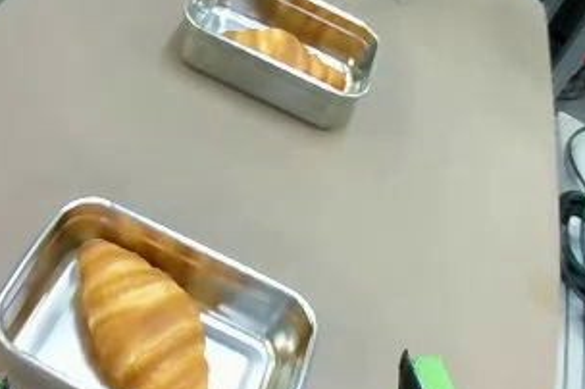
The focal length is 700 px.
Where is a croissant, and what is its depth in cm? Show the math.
Pixel: (143, 322)
Opposite edges: (90, 347), (201, 325)
Apparent span = √((201 − 90)² + (347 − 325)²) = 113 px
Real span ≈ 7.2 cm
Distance from the camera = focal length × real span ÷ apparent span = 700 × 7.2 ÷ 113 = 44.6 cm
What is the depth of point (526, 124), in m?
0.76
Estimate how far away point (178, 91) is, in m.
0.63
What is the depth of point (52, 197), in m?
0.52
